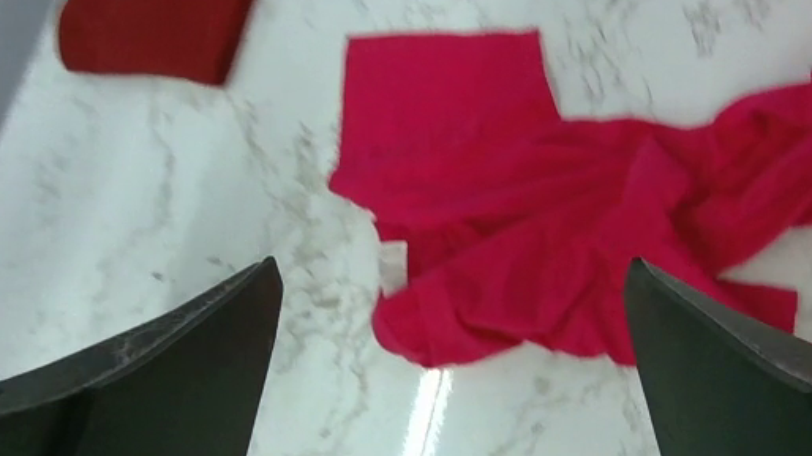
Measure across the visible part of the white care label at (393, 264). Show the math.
Real size ≈ 4.2 cm
Opposite edges: (393, 242), (393, 292)
Apparent size = 292 - 242 = 50 px
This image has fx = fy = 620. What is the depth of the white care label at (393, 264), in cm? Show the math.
Distance from the camera = focal length * real size / apparent size = 620 * 4.2 / 50 = 52.1 cm
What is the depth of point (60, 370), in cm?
8.6
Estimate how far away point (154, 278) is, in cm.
58.8
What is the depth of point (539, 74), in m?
0.53
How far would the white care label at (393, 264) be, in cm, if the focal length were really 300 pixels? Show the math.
Distance from the camera = focal length * real size / apparent size = 300 * 4.2 / 50 = 25.2 cm
